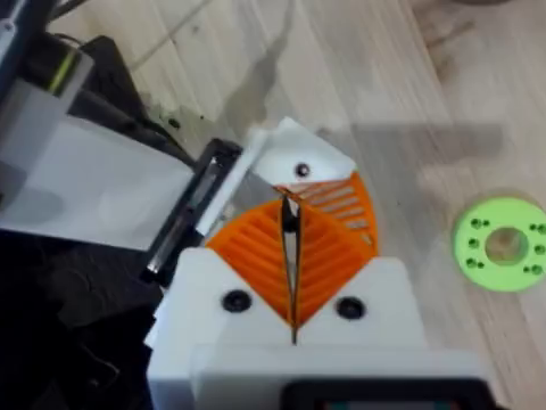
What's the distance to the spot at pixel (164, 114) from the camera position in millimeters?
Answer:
From the lens, the spot at pixel (164, 114) is about 452 mm away.
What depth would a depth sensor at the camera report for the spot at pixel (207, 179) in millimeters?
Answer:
The distance from the camera to the spot at pixel (207, 179) is 246 mm.
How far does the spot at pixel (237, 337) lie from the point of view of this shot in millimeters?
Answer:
Relative to the camera, the spot at pixel (237, 337) sits at a depth of 127 mm.
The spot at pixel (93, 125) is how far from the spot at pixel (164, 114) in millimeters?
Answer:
The real-world distance between the spot at pixel (164, 114) and the spot at pixel (93, 125) is approximately 270 mm.
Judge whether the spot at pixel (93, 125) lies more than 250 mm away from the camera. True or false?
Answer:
False
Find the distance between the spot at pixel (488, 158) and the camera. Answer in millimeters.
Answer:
The depth of the spot at pixel (488, 158) is 391 mm.
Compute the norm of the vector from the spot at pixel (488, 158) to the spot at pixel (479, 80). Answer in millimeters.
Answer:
The direct distance between the spot at pixel (488, 158) and the spot at pixel (479, 80) works out to 74 mm.
